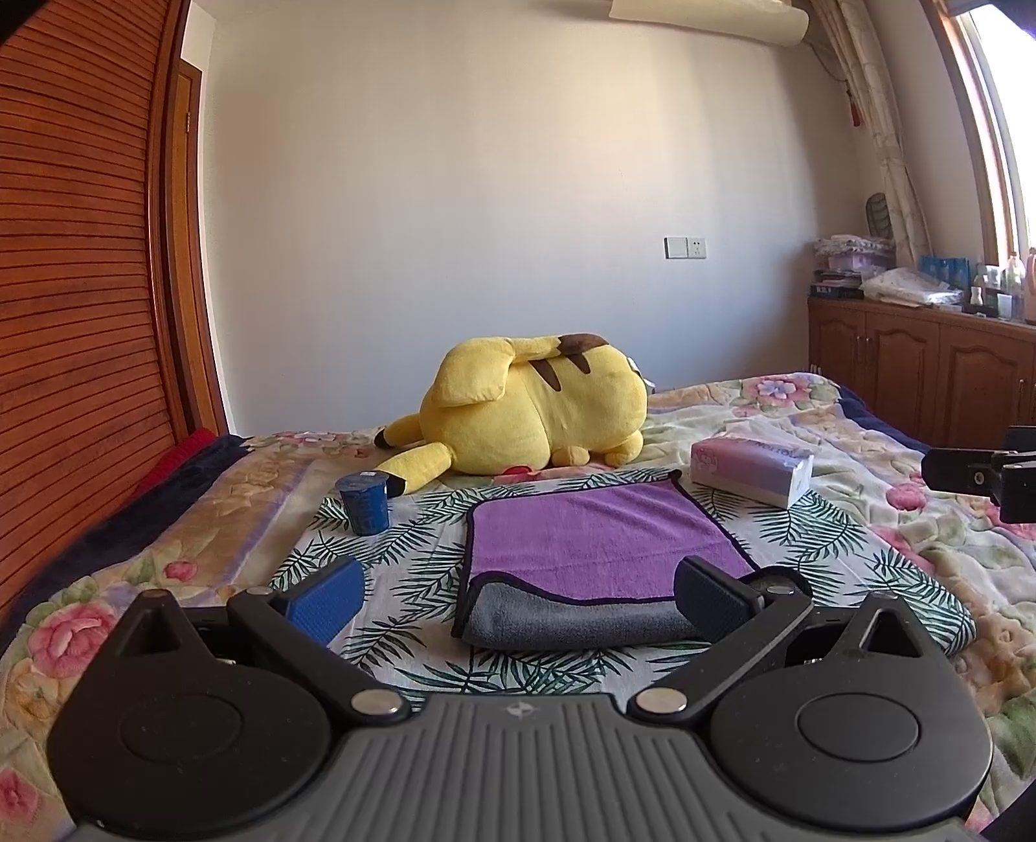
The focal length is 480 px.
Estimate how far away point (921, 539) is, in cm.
43.4
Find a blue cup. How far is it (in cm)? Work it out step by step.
Position in the image: (364, 495)
Edge pixels: (361, 471), (361, 535)
Apparent size = 535 - 471 = 64 px
Physical size ~ 8.0 cm
Depth = focal length * physical size / apparent size = 480 * 8.0 / 64 = 60.0 cm
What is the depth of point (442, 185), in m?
1.56
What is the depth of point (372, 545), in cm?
54.5
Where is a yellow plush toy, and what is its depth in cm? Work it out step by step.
Position in the image: (534, 405)
Edge pixels: (501, 337), (517, 466)
Apparent size = sqrt((517 - 501)**2 + (466 - 337)**2) = 130 px
Physical size ~ 21.4 cm
Depth = focal length * physical size / apparent size = 480 * 21.4 / 130 = 79.0 cm
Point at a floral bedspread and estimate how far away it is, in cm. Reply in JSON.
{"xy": [239, 533], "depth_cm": 57.6}
